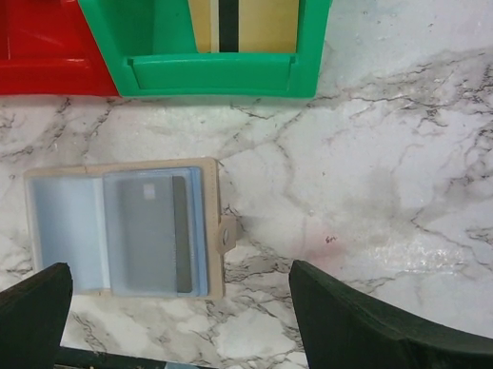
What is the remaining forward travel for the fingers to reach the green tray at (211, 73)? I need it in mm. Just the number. 119
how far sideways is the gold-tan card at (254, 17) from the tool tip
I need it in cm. 4.4 right
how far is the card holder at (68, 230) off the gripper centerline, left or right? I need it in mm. 92 left
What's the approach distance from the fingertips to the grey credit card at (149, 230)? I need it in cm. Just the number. 9.2
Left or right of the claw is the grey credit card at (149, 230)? left
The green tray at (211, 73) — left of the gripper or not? No.
